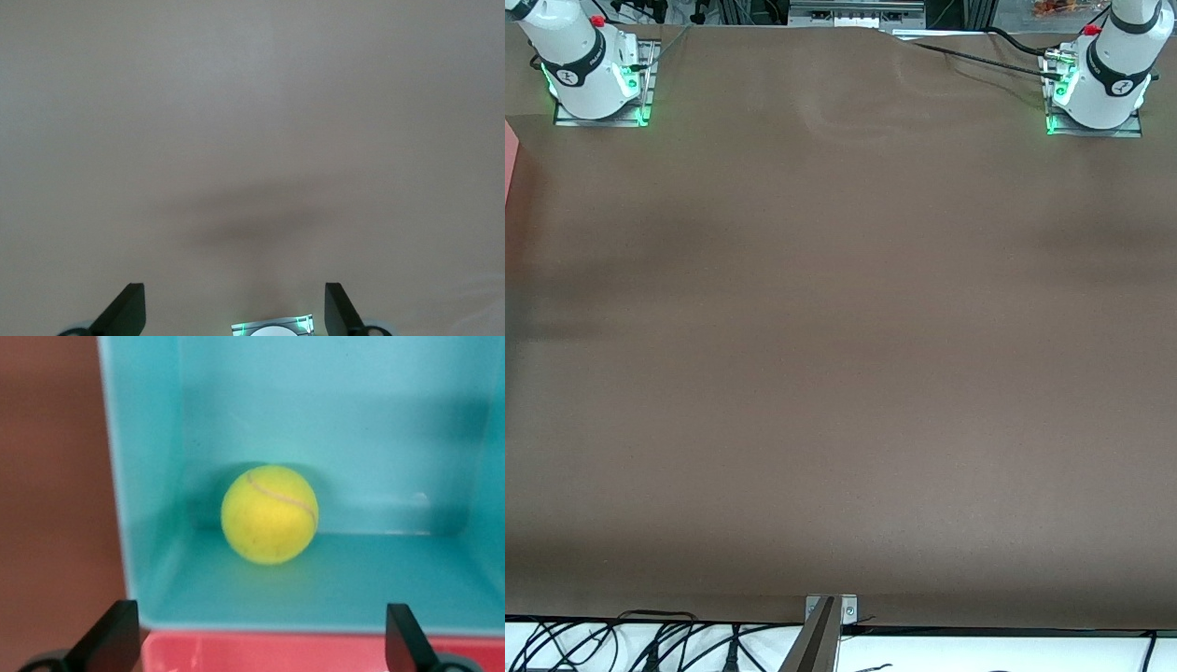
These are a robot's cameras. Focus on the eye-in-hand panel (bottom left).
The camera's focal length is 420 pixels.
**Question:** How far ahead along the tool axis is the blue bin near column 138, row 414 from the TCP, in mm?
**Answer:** 70mm.

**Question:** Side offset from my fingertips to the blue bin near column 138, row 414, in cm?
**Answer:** 7.2cm to the left, roughly.

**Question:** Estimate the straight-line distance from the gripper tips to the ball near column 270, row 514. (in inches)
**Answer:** 4.2in away.

